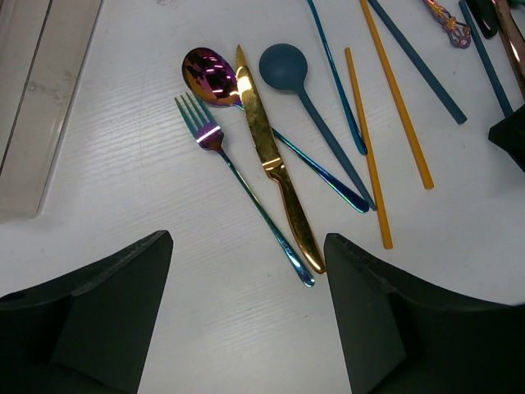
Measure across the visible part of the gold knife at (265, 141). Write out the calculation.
Actual span ≈ 19.3 cm
Endpoints: (237, 68), (315, 270)
Span in the image = √((315 - 237)² + (270 - 68)²) = 217 px
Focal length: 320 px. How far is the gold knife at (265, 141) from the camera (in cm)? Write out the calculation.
Depth = focal length · actual span / span in the image = 320 · 19.3 / 217 = 28.5 cm
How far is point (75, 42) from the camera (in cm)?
27.4
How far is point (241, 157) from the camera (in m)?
0.29
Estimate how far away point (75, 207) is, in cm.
28.6
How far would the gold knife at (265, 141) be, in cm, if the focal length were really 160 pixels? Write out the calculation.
Depth = focal length · actual span / span in the image = 160 · 19.3 / 217 = 14.2 cm
